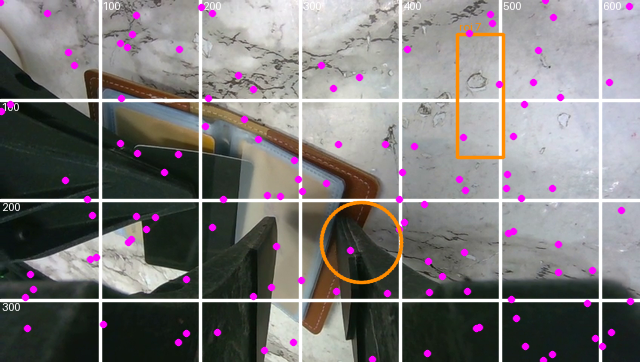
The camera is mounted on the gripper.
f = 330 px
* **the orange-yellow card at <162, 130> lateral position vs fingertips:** 7 cm to the left
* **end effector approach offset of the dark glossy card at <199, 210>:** 2 cm
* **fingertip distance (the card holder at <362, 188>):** 3 cm
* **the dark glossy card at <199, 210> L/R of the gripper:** Left
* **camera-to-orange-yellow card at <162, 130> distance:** 16 cm
